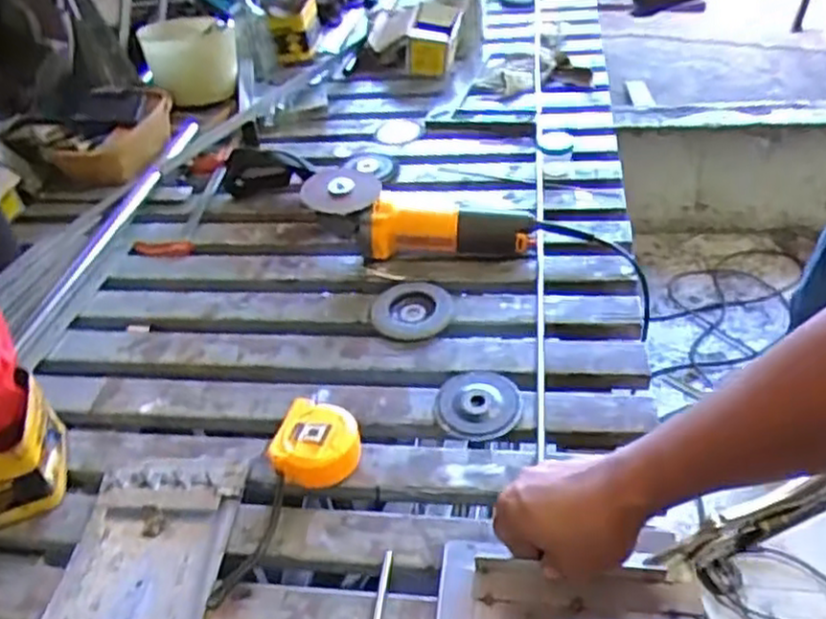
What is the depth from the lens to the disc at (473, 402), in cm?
75.1
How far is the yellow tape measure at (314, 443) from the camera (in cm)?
70.9
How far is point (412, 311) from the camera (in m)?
0.850
